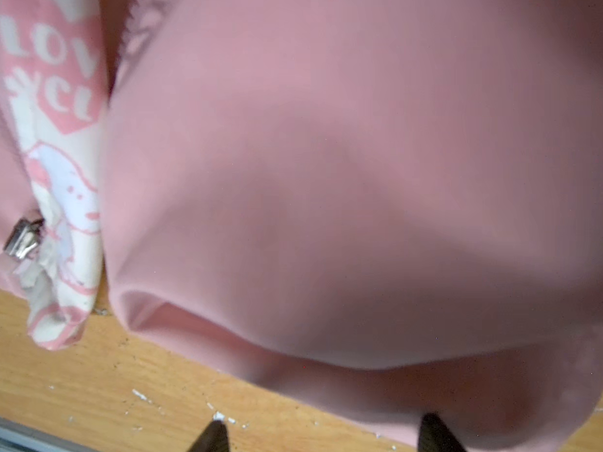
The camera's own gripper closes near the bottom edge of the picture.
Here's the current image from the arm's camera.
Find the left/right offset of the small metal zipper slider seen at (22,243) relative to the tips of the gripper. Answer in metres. left: 0.120
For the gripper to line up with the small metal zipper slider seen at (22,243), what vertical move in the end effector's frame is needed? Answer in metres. up: 0.029
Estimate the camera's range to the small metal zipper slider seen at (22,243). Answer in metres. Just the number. 0.134
